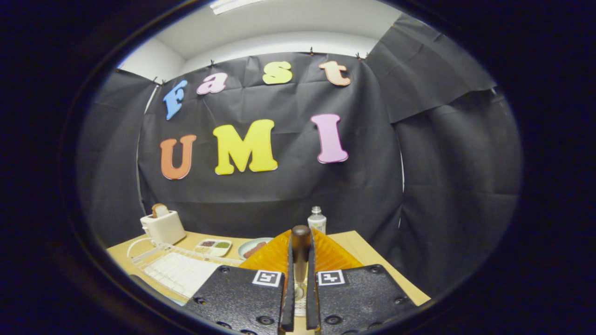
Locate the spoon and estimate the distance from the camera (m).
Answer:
(301, 246), 0.101 m

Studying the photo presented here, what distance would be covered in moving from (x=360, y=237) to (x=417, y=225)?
1.231ft

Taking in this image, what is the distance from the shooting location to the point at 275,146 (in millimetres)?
788

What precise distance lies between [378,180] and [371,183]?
5.1 cm

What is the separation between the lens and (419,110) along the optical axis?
51.3 cm

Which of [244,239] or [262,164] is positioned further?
[262,164]

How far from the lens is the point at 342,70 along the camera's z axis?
0.809 metres

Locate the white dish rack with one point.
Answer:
[174,267]

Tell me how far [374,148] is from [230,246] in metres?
0.955

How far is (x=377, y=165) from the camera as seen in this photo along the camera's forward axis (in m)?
0.789

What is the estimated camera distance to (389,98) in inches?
28.52

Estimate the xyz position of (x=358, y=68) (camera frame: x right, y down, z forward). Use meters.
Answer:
(0.411, -0.864, 0.785)

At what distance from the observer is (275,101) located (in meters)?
0.800

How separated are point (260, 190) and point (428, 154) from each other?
34.90 inches

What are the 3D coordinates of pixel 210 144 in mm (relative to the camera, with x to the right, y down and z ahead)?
(-537, -181, 743)

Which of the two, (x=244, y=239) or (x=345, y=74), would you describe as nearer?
(x=244, y=239)

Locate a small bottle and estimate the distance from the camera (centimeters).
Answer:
(317, 219), 45.8 centimeters

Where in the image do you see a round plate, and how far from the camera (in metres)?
[250, 246], 0.535 metres

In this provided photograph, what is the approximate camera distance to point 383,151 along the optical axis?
781 millimetres

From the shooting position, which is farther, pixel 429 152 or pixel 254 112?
pixel 254 112

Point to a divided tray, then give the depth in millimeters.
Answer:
[213, 247], 484 millimeters

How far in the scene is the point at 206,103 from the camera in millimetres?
728

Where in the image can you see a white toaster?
[163, 226]
